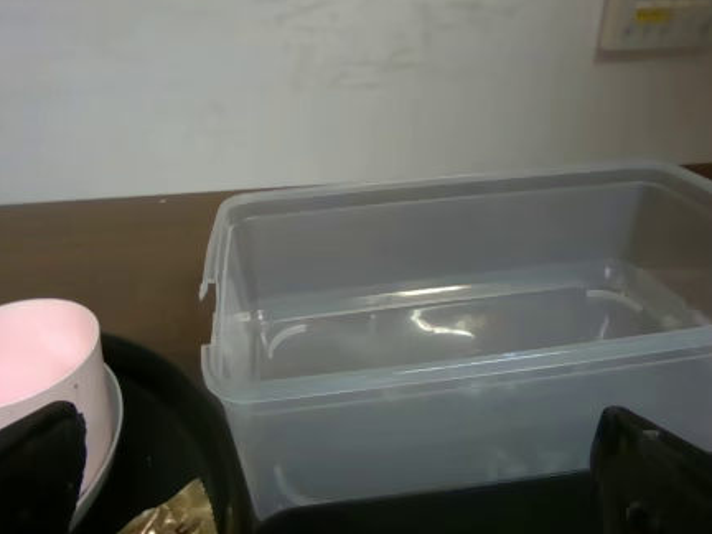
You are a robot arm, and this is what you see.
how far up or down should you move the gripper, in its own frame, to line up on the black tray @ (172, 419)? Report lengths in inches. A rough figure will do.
In the end effector's frame, the vertical correction needed to align with the black tray @ (172, 419) is 6 in down.

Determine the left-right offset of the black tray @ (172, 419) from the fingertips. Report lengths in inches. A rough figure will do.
4 in left to line up with the black tray @ (172, 419).

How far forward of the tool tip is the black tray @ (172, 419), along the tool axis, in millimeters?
Estimated 169 mm.

